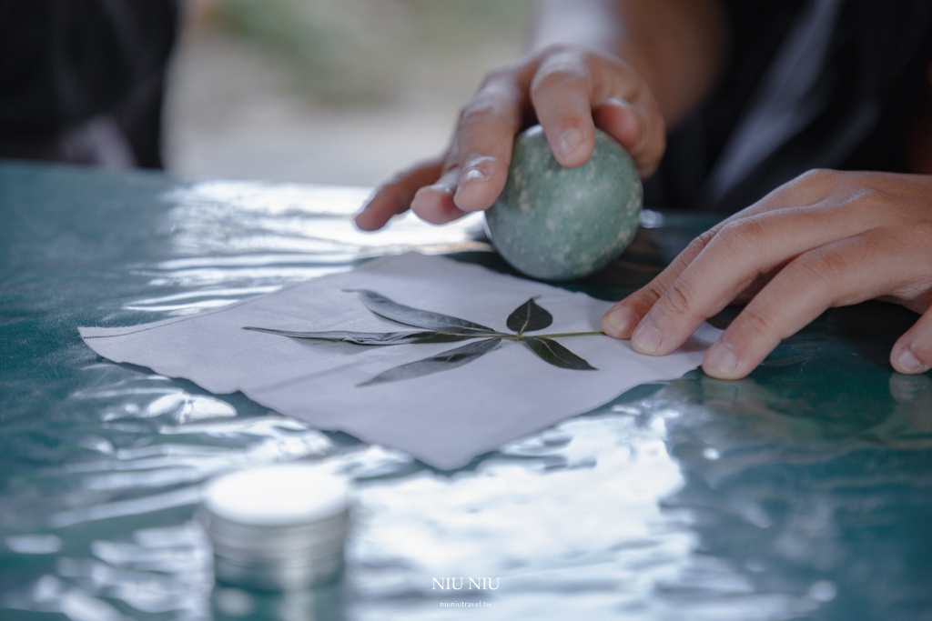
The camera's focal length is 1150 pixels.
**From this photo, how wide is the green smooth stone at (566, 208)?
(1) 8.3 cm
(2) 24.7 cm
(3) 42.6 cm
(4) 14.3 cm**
(1) 8.3 cm

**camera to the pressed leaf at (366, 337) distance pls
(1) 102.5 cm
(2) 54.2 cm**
(2) 54.2 cm

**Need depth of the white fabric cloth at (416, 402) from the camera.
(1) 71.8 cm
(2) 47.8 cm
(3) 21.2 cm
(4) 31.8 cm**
(2) 47.8 cm

